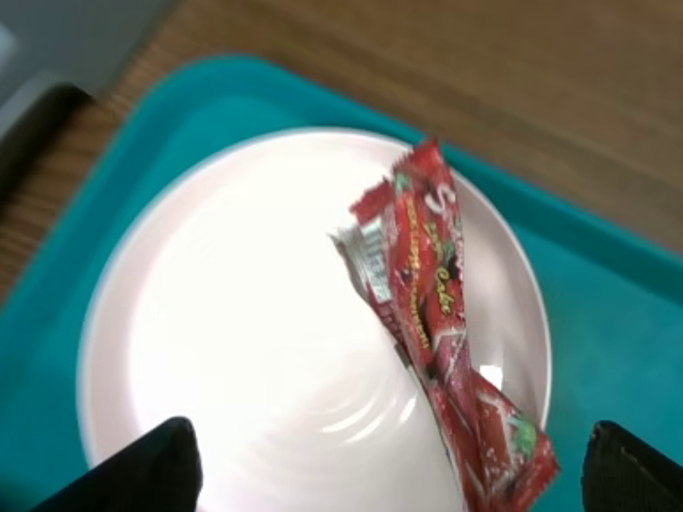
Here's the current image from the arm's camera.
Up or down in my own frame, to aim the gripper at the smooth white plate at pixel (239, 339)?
Down
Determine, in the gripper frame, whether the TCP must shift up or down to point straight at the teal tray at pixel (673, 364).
Down
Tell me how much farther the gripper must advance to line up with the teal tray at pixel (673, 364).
11.2 cm
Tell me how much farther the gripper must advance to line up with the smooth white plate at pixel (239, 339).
13.1 cm
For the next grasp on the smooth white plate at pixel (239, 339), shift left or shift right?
Left
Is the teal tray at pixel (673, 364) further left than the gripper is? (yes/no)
No
